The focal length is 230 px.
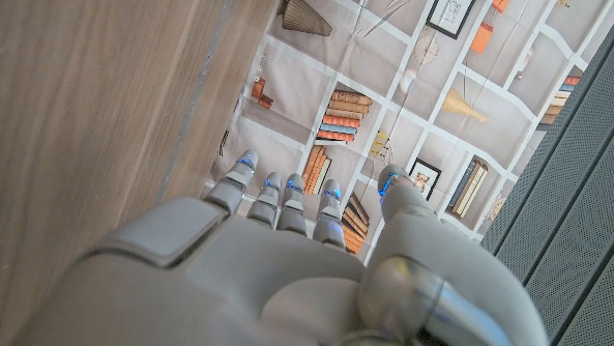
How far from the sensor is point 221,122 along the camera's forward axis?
51.5cm

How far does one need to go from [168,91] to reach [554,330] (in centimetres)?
166.5

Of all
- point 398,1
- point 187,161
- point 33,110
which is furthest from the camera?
point 398,1

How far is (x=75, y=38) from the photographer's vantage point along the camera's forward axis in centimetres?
13.8

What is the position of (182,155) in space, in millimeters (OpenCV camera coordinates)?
(-202, -25, 375)

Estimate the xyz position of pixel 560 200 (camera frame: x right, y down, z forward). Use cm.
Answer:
(132.5, 13.3, 119.5)

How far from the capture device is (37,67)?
125 millimetres

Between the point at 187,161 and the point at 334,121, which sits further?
the point at 334,121

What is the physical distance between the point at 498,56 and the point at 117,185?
87.0cm

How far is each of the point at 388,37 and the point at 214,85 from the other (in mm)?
456

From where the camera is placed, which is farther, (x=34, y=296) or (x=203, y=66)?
(x=203, y=66)

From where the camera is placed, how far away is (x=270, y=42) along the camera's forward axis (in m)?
0.573

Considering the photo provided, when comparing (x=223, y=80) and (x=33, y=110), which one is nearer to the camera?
(x=33, y=110)

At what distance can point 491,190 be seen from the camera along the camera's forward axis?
28.31 inches

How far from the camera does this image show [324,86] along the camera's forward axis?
23.79 inches

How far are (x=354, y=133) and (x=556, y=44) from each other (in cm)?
59.7

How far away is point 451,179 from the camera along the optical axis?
2.285ft

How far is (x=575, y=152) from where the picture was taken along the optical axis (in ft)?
3.986

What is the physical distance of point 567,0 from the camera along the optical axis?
613 millimetres

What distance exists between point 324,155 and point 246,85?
262 mm

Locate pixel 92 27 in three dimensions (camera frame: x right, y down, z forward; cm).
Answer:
(-13.4, -8.4, 14.6)

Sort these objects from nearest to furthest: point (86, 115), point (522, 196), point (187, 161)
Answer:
point (86, 115)
point (187, 161)
point (522, 196)

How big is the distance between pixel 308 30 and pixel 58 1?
529 mm
